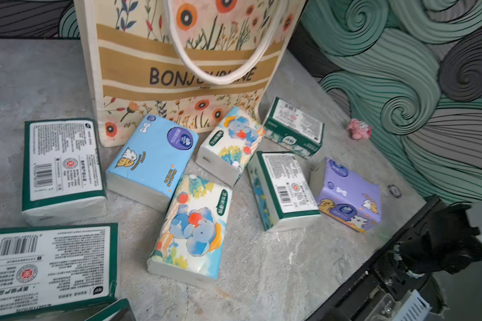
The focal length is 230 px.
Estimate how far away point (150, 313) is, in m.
0.303
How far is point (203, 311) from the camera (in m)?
0.324
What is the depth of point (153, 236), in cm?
35.2
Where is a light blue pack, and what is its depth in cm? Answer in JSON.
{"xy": [145, 171], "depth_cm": 33.9}
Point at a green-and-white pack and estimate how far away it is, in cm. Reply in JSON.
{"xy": [30, 269], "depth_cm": 23.7}
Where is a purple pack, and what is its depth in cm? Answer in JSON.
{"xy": [347, 196], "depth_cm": 45.0}
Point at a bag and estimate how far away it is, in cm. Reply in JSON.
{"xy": [140, 78], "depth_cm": 34.4}
